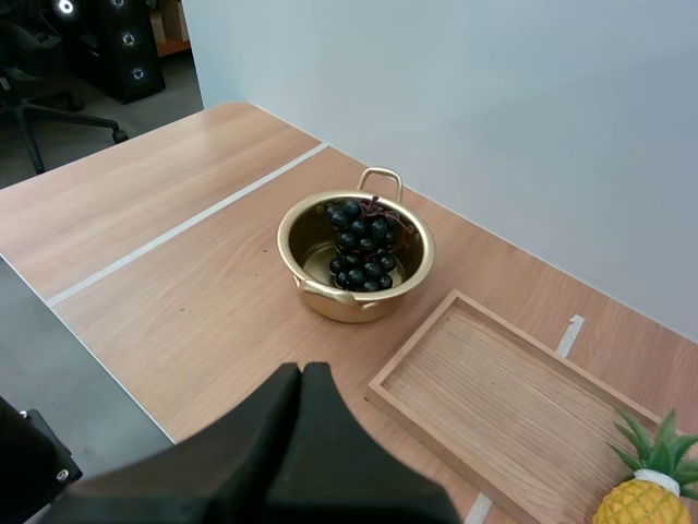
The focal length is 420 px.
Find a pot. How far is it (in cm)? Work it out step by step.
Position in the image: (310, 238)
Edges: (330, 192), (389, 313)
Size in the image = √((389 − 330)² + (313 − 192)²) = 135 px
Real size ≈ 15.7 cm
Distance from the camera = focal length × real size ÷ size in the image = 420 × 15.7 ÷ 135 = 48.8 cm
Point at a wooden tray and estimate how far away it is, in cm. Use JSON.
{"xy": [512, 405], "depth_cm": 40.3}
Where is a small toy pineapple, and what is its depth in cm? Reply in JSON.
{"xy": [650, 496], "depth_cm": 30.5}
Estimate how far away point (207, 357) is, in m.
0.416
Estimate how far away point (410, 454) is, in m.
0.370
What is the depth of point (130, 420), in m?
1.065
